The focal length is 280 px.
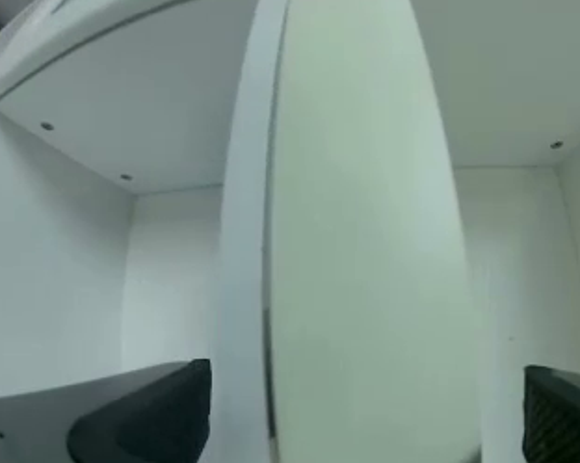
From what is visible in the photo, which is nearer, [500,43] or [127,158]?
[500,43]

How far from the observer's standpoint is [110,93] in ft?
0.675

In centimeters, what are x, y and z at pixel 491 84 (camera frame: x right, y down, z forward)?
(14.2, -11.0, 15.5)

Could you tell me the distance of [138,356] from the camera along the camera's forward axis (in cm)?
29.1

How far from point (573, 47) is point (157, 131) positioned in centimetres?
33.8

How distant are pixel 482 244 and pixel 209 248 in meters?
0.273

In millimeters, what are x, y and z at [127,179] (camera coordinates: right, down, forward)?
(-202, -61, 336)

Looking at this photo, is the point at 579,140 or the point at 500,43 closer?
the point at 500,43

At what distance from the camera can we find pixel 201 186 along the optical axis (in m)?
0.323

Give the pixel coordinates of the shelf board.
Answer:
(251, 305)

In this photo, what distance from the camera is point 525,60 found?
0.418 feet

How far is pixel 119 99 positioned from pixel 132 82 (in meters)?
0.028

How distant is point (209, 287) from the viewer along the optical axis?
0.282m

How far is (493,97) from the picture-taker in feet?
0.542

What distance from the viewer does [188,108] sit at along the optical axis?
0.218 metres

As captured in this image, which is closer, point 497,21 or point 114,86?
point 497,21

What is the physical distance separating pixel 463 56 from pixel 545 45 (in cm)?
5.8

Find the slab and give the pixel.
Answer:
(359,212)

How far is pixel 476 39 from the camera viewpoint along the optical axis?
0.127 m
